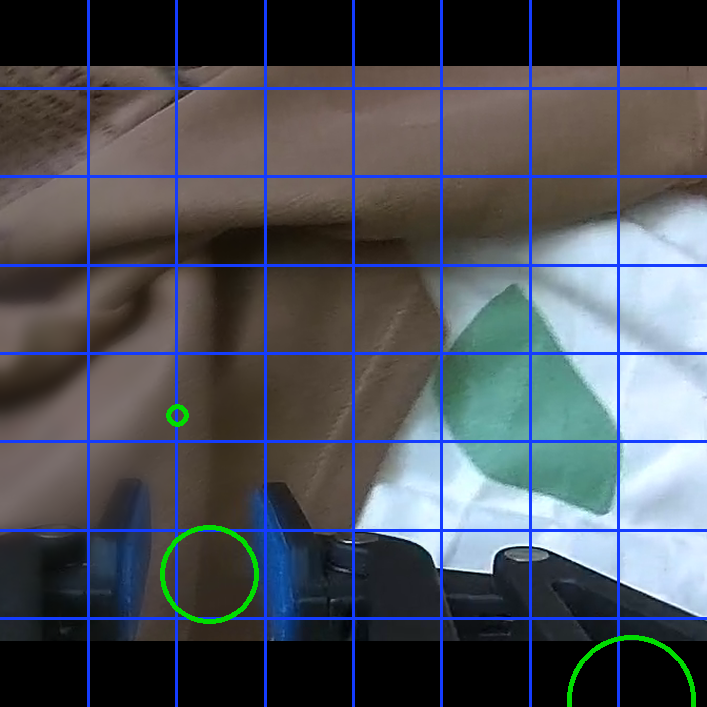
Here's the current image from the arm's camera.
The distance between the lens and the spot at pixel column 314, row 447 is 23.2 cm.
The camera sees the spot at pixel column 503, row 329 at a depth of 25.0 cm.
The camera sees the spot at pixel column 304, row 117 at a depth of 21.8 cm.
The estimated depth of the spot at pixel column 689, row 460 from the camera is 24.1 cm.
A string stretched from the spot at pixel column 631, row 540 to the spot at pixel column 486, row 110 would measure 14.2 cm.
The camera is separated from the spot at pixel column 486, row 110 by 23.3 cm.
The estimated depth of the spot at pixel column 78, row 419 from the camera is 19.2 cm.
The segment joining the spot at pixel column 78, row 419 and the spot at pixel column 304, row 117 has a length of 10.7 cm.
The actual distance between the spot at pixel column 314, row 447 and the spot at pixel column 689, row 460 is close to 12.5 cm.
